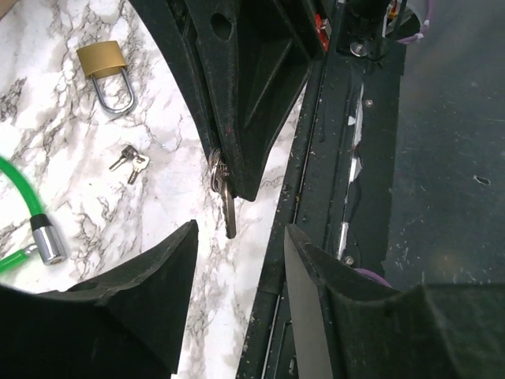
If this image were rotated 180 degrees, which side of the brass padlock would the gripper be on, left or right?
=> Left.
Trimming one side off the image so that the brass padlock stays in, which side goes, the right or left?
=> Right.
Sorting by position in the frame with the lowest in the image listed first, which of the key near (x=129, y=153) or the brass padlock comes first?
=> The key.
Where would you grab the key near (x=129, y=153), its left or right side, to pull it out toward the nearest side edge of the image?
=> Left.
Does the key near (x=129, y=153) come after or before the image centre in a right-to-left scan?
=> After.
